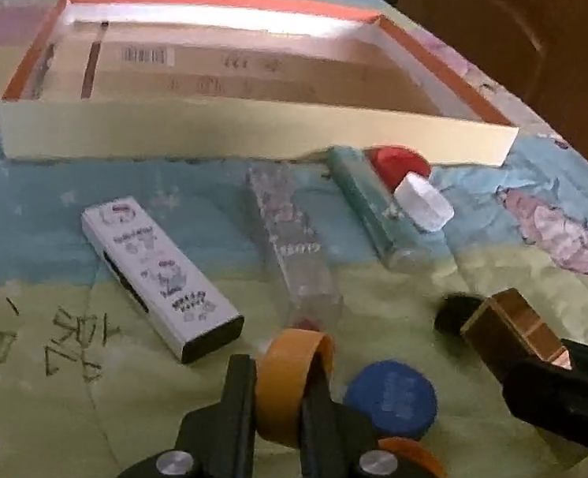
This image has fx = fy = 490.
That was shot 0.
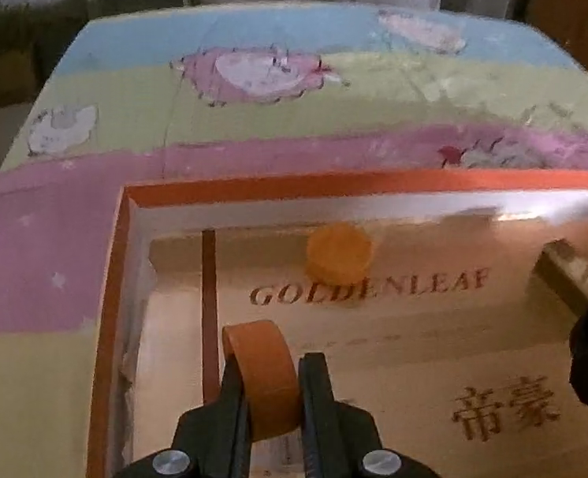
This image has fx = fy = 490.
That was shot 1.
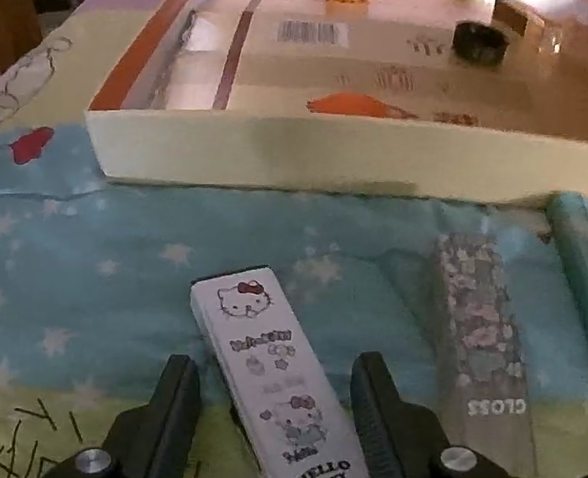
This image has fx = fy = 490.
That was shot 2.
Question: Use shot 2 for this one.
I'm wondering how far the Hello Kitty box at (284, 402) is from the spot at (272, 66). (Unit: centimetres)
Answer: The estimated distance from the Hello Kitty box at (284, 402) to the spot at (272, 66) is 16.4 centimetres.

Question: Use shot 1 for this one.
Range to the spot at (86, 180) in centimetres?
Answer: The distance between the lens and the spot at (86, 180) is 26.0 centimetres.

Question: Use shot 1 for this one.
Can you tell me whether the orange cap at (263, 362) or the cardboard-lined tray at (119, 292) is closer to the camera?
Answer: When the orange cap at (263, 362) and the cardboard-lined tray at (119, 292) are compared by distance to the camera, the closer is the orange cap.

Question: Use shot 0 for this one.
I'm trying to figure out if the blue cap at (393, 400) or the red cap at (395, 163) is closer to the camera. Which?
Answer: Of the blue cap at (393, 400) and the red cap at (395, 163), the shallower in depth is the blue cap.

